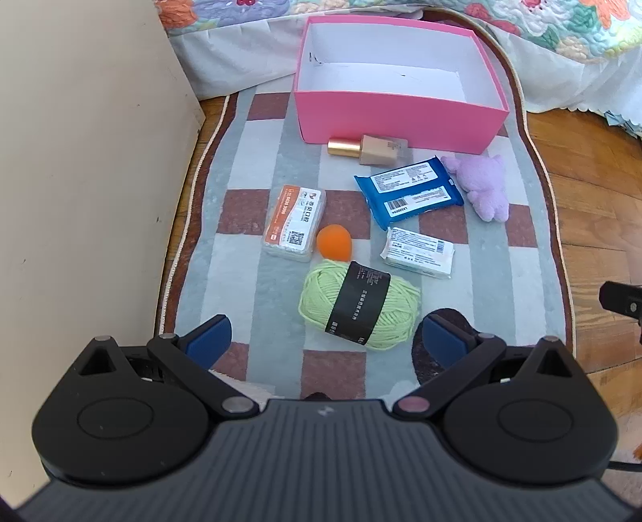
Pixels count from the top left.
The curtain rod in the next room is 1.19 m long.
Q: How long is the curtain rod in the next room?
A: The curtain rod in the next room is 1.19 m long.
Q: How far off is the foundation bottle located at (369, 148) from whoever took this picture in cm? Answer in JSON.
A: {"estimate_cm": 37.8}
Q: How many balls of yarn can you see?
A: Just one
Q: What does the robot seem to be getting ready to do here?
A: It looks set to pick up the small items on the rug, perhaps to put them in the empty box.
Q: So is the blue wipes pack located at (409, 188) further from the camera than 22 cm, would you say? Answer in JSON.
A: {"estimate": true}
Q: Judging from the image, how far is the empty pink box located at (397, 117) from the foundation bottle located at (369, 148) in cm? Answer in JSON.
A: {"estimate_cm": 5.6}
Q: Looking at this photo, is the purple plush toy located at (481, 185) farther from the camera than the green yarn ball located at (358, 307)? Answer in JSON.
A: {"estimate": true}
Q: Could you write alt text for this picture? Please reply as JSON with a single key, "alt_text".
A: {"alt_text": "A black two-fingered gripper over a checked rug holding an empty pink box, green yarn, a purple plush toy and other small items."}
